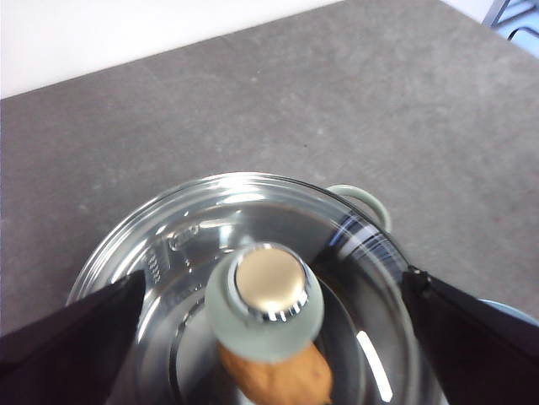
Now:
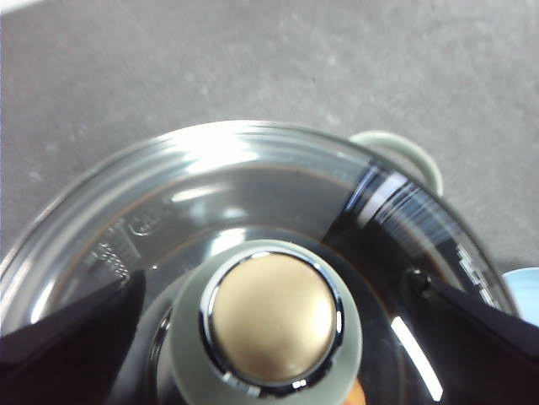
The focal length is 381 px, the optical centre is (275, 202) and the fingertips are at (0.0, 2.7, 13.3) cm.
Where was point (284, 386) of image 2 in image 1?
[275, 317]
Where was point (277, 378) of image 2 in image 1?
[270, 309]
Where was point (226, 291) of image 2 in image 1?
[244, 264]
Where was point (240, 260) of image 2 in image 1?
[252, 249]
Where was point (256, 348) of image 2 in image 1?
[260, 294]
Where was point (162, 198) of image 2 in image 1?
[192, 223]
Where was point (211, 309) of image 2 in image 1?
[236, 273]
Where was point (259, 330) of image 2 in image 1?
[263, 286]
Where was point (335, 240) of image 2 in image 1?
[319, 267]
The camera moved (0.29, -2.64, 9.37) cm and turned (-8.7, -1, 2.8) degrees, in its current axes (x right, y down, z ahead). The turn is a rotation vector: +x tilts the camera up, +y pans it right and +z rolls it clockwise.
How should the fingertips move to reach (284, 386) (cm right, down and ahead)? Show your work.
Same point in image 1: (275, 317)
Lens distortion: small
Without the rotation = (275, 317) rotated by (8.7, 1, -2.8) degrees = (286, 256)
Disparity in y = 256 - 386 = -130 px
Pixels from centre = 256 - 202 = 54 px
Depth = (focal length * move down - pixels from centre * move ahead) / disparity = (381 * (-2.64) - 54 * 9.37) / (-130) = (-1005.84 - 505.98) / (-130) = -1511.82 / (-130) = 11.6 cm
Right of the camera = (x - centre x) * depth / focal length = (284 - 275) * 11.6 / 381 = 0.3 cm
Down from the camera = (y - centre y) * depth / focal length = (386 - 202) * 11.6 / 381 = 5.6 cm
Offset = (right, down, depth) - fingertips = (0.3, 5.6, 11.6) - (0.0, 2.7, 13.3) = (0.3, 2.9, -1.7) cm
Between the fingers? no
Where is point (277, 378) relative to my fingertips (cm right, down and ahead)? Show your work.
Same point in image 1: (270, 309)
Lens distortion: small
Without the rotation = (270, 309) rotated by (8.7, 1, -2.8) degrees = (280, 249)
Disparity in y = 249 - 378 = -129 px
Pixels from centre = 249 - 202 = 47 px
Depth = (focal length * move down - pixels from centre * move ahead) / disparity = (381 * (-2.64) - 47 * 9.37) / (-129) = (-1005.84 - 440.39) / (-129) = -1446.23 / (-129) = 11.2 cm
Right of the camera = (x - centre x) * depth / focal length = (277 - 275) * 11.2 / 381 = 0.1 cm
Down from the camera = (y - centre y) * depth / focal length = (378 - 202) * 11.2 / 381 = 5.2 cm
Offset = (right, down, depth) - fingertips = (0.1, 5.2, 11.2) - (0.0, 2.7, 13.3) = (0.1, 2.5, -2.1) cm
Between the fingers? maybe
